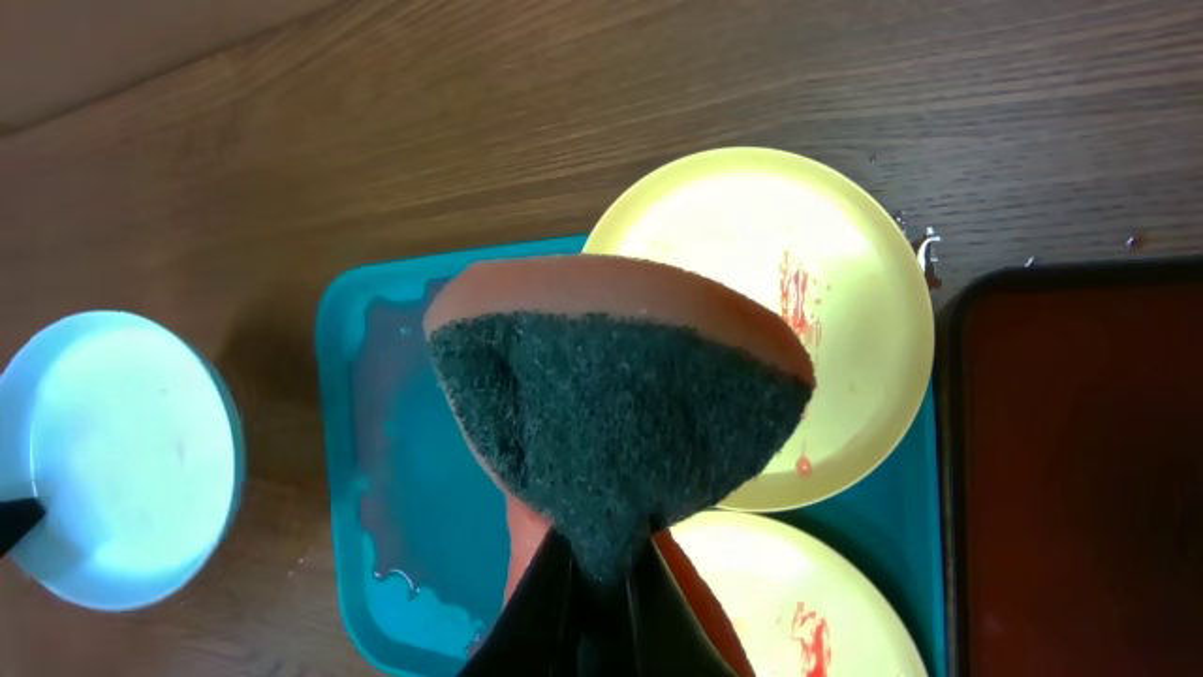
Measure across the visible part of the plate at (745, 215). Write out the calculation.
Physical size ≈ 17.6 cm
Opposite edges: (697, 154), (868, 472)
Size in the image = √((868 − 697)² + (472 − 154)²) = 361 px
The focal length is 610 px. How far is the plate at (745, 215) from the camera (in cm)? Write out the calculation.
Distance = focal length × physical size / size in the image = 610 × 17.6 / 361 = 29.7 cm
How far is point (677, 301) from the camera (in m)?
0.081
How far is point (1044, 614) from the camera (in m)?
0.275
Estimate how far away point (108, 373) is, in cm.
39.0
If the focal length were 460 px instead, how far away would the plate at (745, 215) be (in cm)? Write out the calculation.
Distance = focal length × physical size / size in the image = 460 × 17.6 / 361 = 22.4 cm
